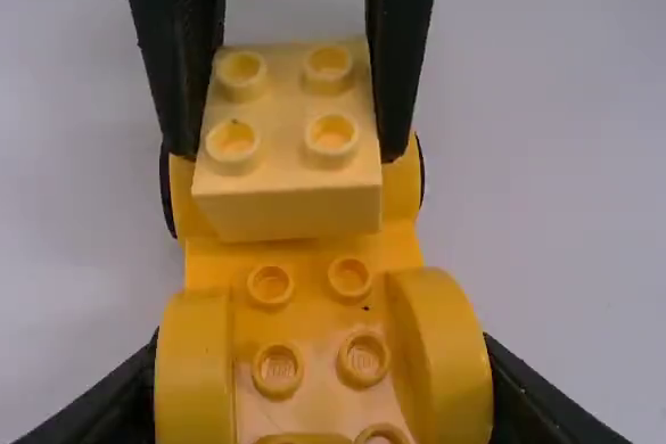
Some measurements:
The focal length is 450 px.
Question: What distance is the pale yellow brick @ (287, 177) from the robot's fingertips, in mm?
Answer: Approximately 42mm

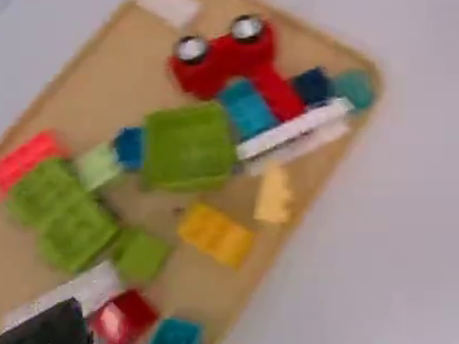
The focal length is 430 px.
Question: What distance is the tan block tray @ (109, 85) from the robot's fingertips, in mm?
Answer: Approximately 379mm

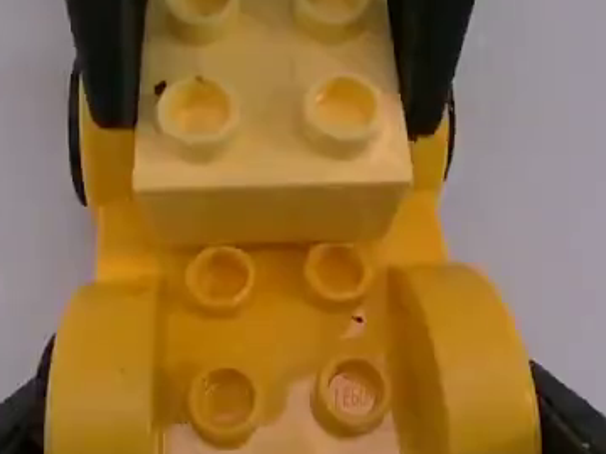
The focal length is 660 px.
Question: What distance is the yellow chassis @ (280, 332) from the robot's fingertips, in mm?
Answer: Approximately 18mm

